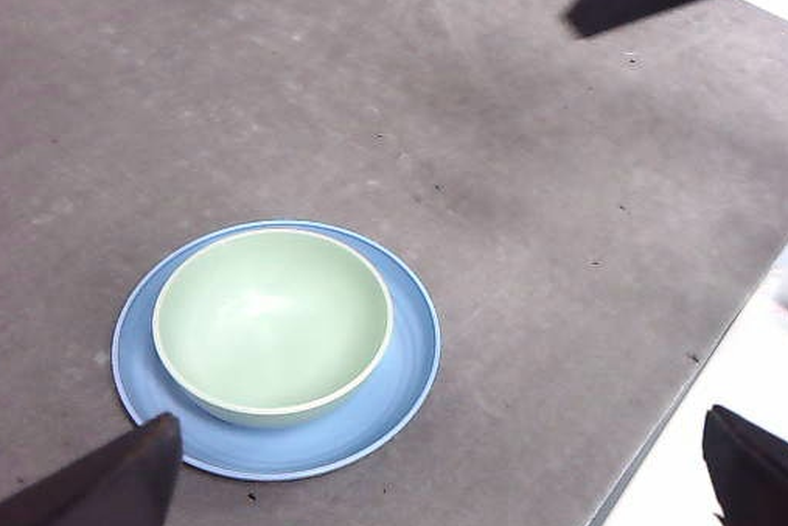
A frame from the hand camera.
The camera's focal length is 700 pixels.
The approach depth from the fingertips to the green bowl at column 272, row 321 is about 330 mm.
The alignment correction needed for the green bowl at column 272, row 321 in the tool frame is 119 mm left and 137 mm down.
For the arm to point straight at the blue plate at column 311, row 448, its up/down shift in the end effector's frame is 182 mm down.
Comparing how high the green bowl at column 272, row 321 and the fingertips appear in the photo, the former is higher.
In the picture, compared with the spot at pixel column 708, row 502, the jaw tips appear higher.
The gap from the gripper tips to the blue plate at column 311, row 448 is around 320 mm.
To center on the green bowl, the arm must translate left.
